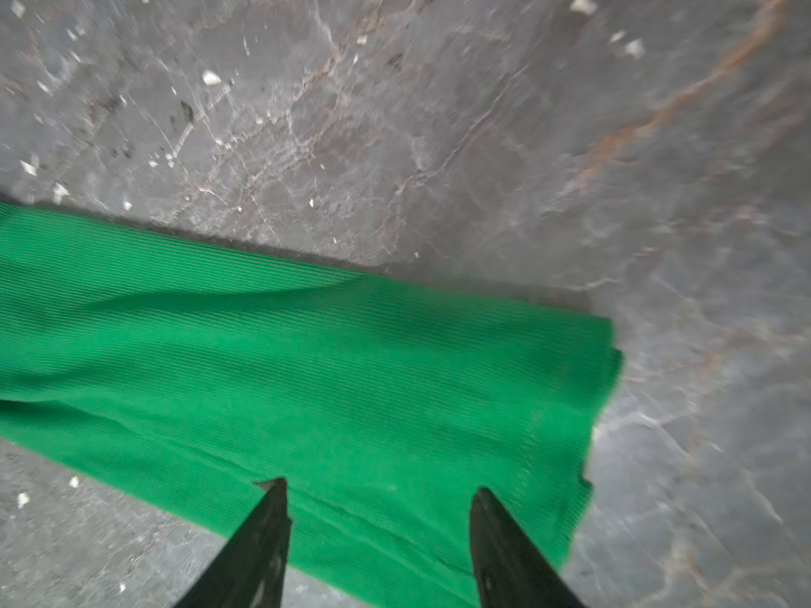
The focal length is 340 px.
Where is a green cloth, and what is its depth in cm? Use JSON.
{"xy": [192, 368], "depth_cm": 17.7}
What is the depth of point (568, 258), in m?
0.14
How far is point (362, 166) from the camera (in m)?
0.15
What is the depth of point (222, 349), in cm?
17.2
